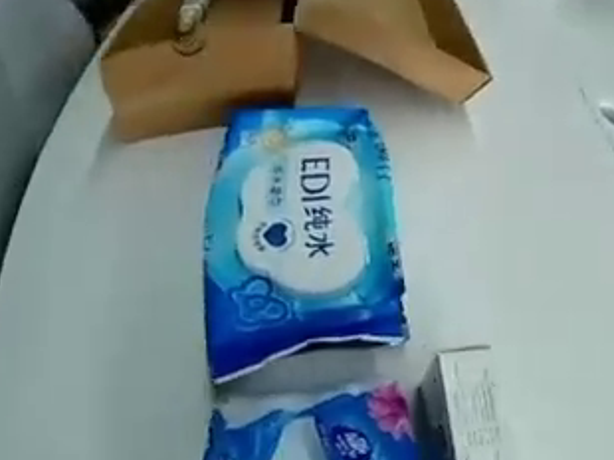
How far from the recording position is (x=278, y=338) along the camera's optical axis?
202 millimetres

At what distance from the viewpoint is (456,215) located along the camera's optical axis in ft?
0.930

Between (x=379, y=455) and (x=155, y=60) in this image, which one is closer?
(x=379, y=455)

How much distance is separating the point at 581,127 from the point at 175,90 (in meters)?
0.368

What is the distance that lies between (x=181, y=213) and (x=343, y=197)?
128mm

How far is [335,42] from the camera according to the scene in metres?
0.284

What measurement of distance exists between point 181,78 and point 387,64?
0.156 metres

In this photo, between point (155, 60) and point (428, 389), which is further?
point (155, 60)

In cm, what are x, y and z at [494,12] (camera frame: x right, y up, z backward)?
(22.1, 30.8, -47.4)

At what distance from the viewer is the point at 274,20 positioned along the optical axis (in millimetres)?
454

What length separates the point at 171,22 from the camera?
0.426 metres

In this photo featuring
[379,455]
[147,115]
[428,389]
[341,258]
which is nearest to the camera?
[379,455]

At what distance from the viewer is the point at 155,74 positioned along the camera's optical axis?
0.295 m

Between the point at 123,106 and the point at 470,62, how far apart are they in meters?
0.292

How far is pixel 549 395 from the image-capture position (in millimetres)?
205

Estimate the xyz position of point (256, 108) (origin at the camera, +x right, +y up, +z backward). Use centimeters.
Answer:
(-4.5, 9.9, -33.3)

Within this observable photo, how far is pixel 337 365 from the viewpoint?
0.757 feet

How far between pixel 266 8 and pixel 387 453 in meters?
0.497

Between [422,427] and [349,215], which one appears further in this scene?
[349,215]

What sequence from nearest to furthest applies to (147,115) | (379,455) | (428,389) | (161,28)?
(379,455) → (428,389) → (147,115) → (161,28)

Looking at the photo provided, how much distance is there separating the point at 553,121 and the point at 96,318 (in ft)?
1.374

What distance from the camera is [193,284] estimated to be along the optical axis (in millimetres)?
269

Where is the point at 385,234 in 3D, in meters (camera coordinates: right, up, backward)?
(0.044, -0.003, -0.231)
